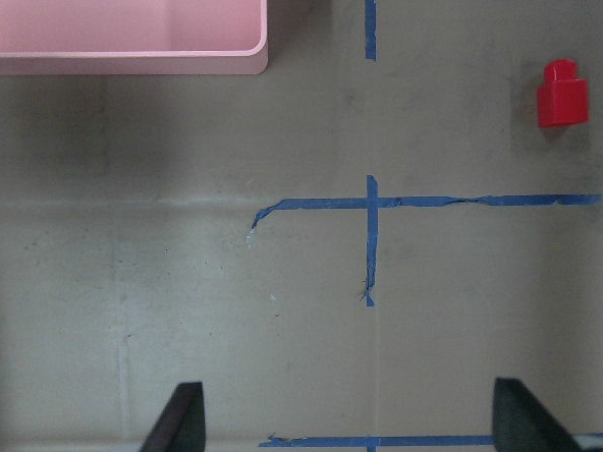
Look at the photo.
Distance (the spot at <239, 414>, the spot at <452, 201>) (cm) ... 30
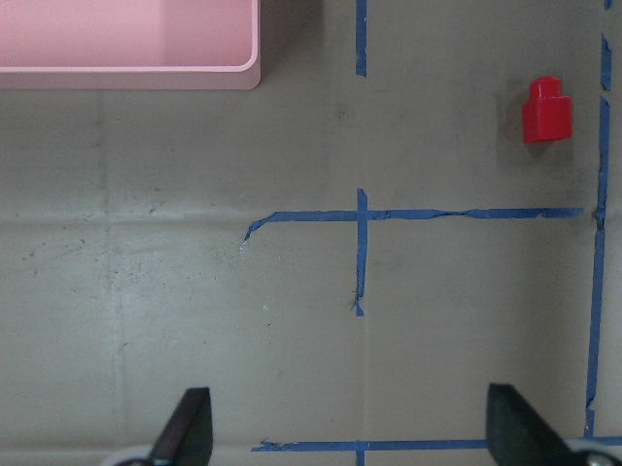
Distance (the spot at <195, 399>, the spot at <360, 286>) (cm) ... 33
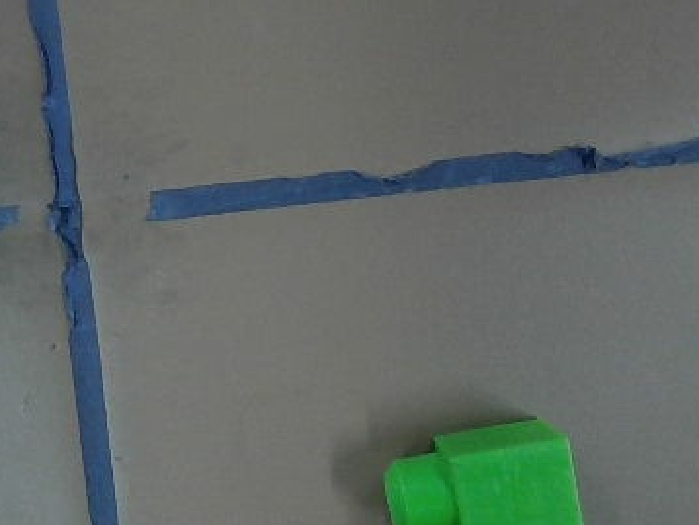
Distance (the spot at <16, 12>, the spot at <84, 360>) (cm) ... 12
